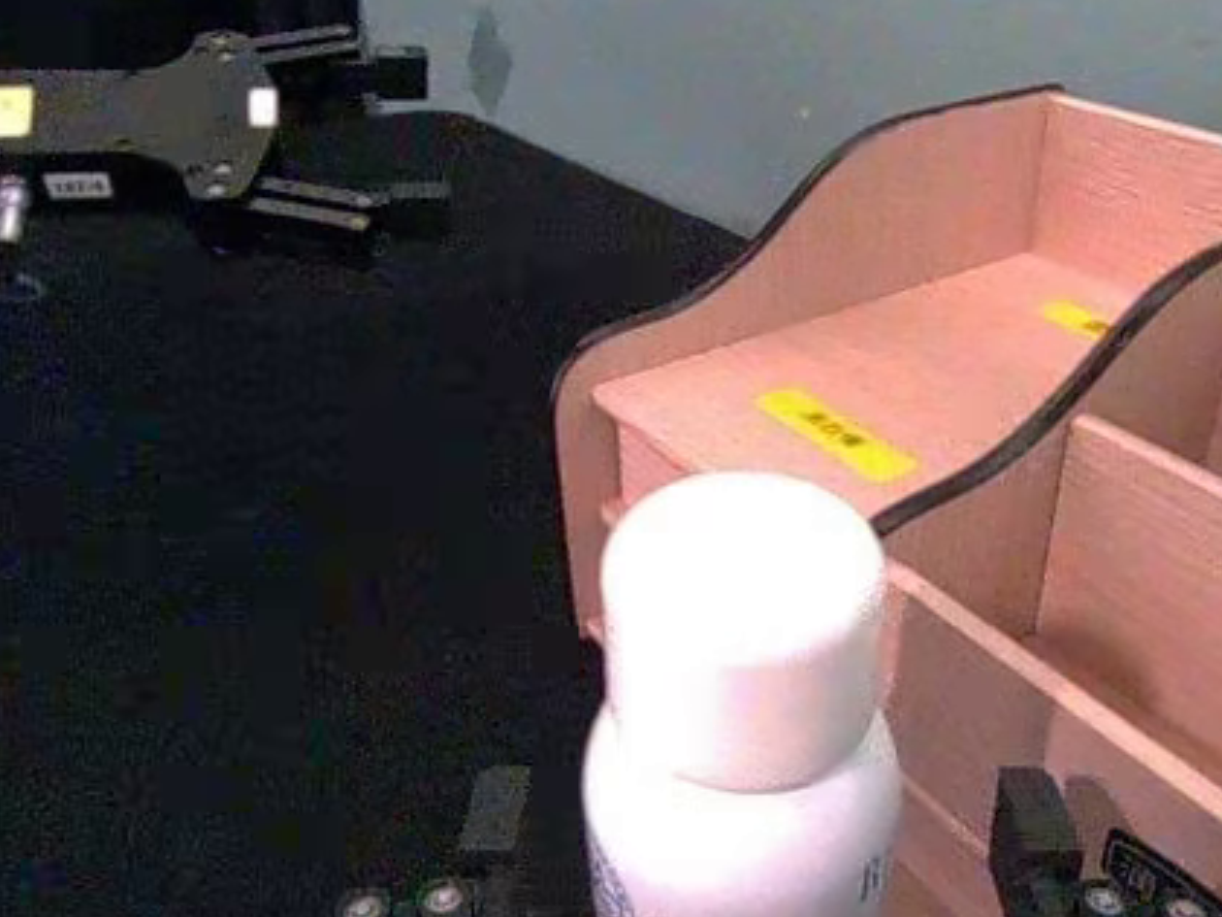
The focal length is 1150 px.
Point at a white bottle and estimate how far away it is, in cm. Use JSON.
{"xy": [740, 772], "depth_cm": 13.7}
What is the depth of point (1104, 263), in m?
0.366
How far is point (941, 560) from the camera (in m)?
0.242
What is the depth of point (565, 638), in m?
0.349
